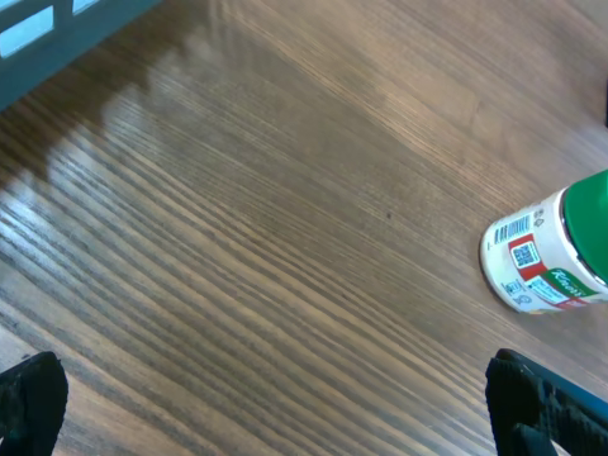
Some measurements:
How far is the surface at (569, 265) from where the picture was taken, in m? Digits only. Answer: 0.223
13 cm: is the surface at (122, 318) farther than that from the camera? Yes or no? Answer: yes
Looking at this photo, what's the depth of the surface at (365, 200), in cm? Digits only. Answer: 25.9
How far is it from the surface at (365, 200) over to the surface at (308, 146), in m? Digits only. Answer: 0.049
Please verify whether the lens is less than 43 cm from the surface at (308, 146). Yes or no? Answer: yes
